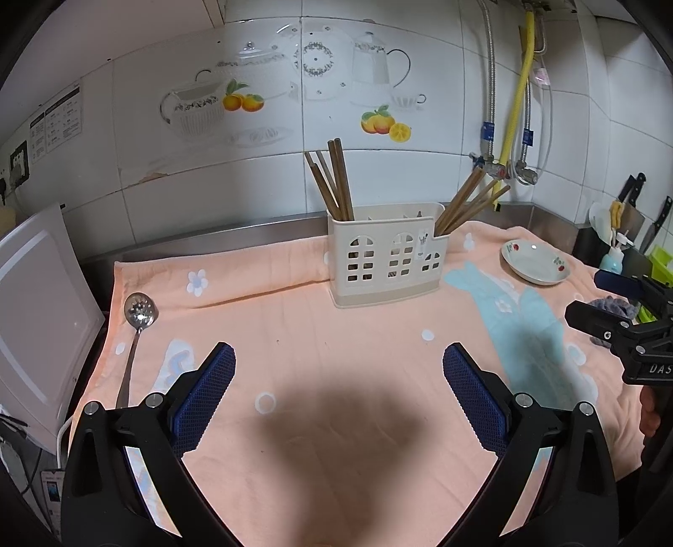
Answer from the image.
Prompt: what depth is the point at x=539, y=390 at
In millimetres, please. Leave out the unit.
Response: 237

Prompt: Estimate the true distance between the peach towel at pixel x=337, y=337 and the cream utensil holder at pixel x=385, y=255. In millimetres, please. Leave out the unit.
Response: 134

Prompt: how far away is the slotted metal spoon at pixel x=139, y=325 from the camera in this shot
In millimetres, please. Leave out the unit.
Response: 339

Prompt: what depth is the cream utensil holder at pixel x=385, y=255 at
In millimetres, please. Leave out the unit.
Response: 365

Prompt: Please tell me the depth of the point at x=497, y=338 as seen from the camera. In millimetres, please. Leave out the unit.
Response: 330

